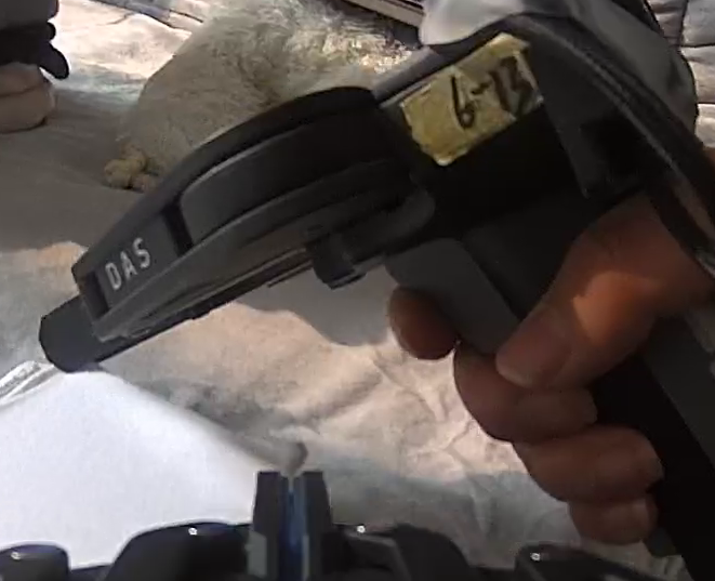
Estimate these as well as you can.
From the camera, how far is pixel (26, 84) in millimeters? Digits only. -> 449
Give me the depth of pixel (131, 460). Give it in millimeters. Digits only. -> 222
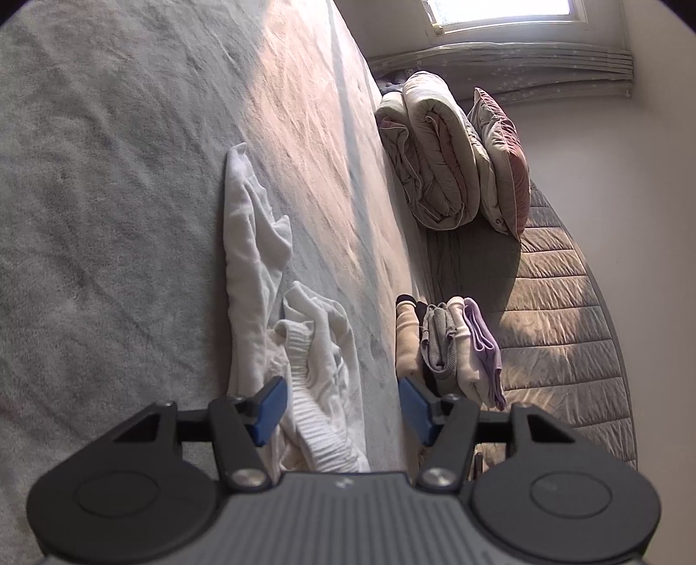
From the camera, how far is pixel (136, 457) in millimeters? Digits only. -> 60
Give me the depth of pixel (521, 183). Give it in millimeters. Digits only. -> 961
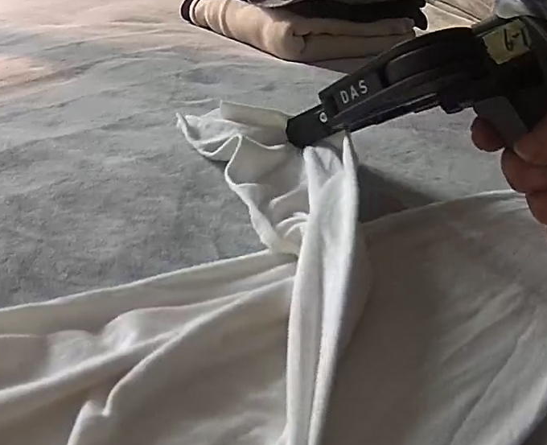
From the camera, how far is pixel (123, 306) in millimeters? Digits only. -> 216
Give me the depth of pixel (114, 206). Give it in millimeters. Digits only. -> 284
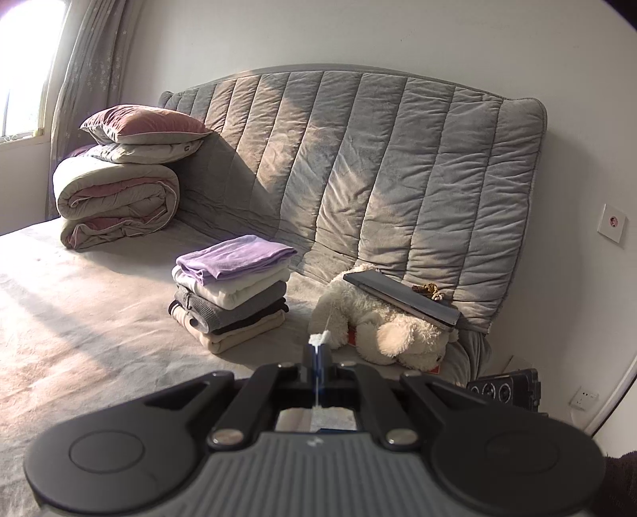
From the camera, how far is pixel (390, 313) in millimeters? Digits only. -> 582
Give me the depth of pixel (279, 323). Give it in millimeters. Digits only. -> 627
